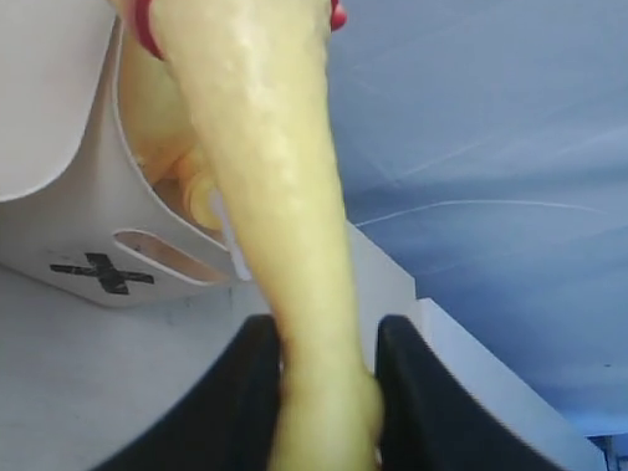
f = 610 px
Query: In this photo, does the spot at (598, 305) lie less than 200 cm from the point the shot was taken from?
A) Yes
B) No
Result: A) Yes
Query: In this photo, does the spot at (479, 107) lie less than 200 cm from the point the shot was taken from?
A) Yes
B) No
Result: A) Yes
Query: In this photo, does the spot at (111, 16) lie less than 40 cm from the point the shot was taken from?
A) Yes
B) No
Result: A) Yes
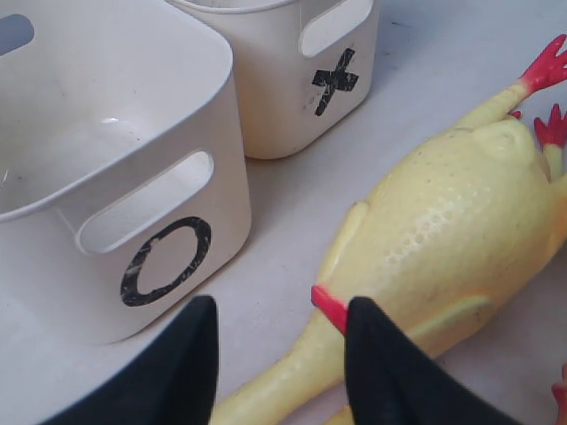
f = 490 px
Query: In this photo, does the spot at (496, 1) lie less than 40 cm from the point the shot was taken from?
A) Yes
B) No
Result: B) No
Query: In this photo, does the spot at (202, 112) lie less than 40 cm from the point the shot was taken from?
A) No
B) Yes
Result: B) Yes
Query: In this photo, does the spot at (420, 156) lie less than 10 cm from the point the shot was taken from?
A) No
B) Yes
Result: A) No
